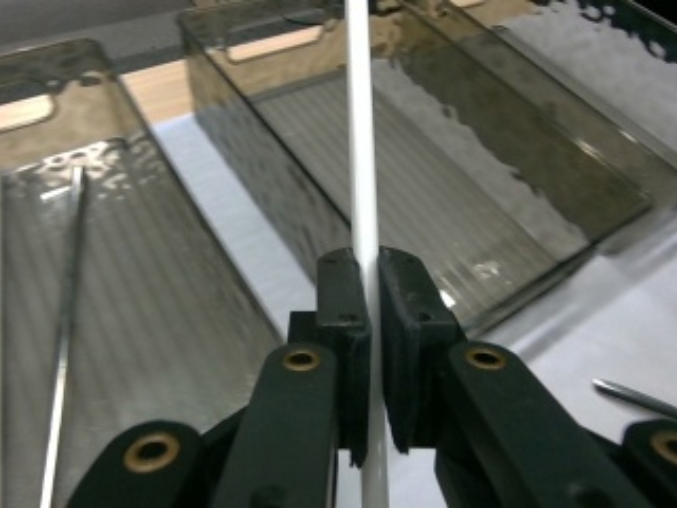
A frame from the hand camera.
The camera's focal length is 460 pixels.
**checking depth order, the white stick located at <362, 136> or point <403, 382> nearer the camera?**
The closer one is point <403, 382>.

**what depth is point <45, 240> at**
Maybe 266 mm.

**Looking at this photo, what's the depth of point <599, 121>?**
Estimated at 277 mm.

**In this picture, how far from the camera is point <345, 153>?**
I'd estimate 340 mm.

